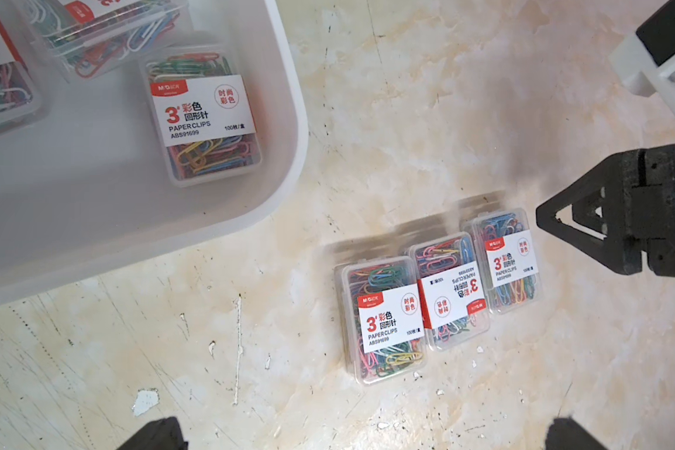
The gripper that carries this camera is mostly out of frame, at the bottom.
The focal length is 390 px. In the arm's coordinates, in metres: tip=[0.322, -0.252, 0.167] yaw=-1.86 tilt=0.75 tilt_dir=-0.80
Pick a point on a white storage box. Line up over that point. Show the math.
White storage box: pixel (26, 212)
Where the gripper would land: (248, 356)
Error right in the image ≈ -0.112 m
Error up in the image ≈ 0.071 m
Image right, in the arm's axes = (cos(yaw), sin(yaw)) = (cos(-1.86), sin(-1.86)) = (-0.285, -0.958)
Image up, in the arm's axes = (-sin(yaw), cos(yaw)) = (0.958, -0.285)
Move = error right * image right + error up * image up = -0.112 * (-0.285, -0.958) + 0.071 * (0.958, -0.285) = (0.100, 0.087) m
Goal = tip + move = (0.322, -0.252) + (0.100, 0.087) = (0.422, -0.165) m
Length of the move = sqrt(0.100^2 + 0.087^2) = 0.133 m
Lined up before the move (within 0.02 m)? 0.133 >= 0.02, so no
